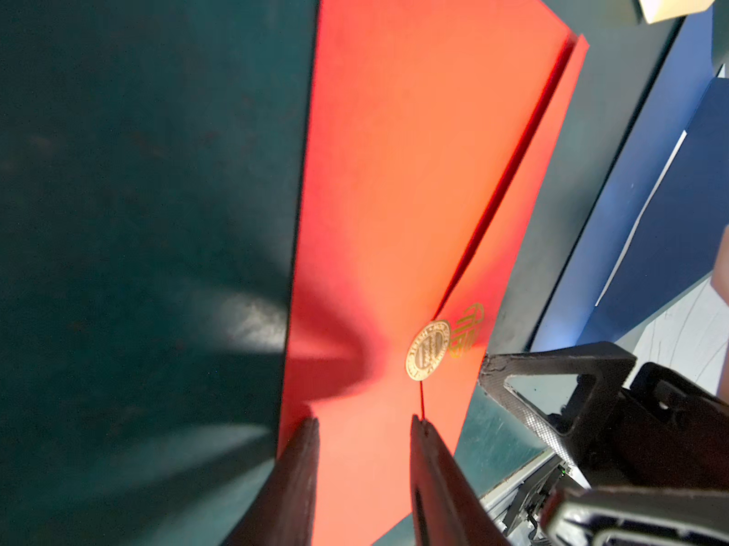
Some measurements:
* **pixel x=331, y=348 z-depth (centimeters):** 9.0
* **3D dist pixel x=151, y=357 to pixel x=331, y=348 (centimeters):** 4.3
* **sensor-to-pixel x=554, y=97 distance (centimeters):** 11.1
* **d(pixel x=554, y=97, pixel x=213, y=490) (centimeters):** 16.4
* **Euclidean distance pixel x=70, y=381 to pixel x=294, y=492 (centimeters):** 4.8
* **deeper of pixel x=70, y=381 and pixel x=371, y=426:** pixel x=371, y=426
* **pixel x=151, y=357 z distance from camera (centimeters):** 6.2
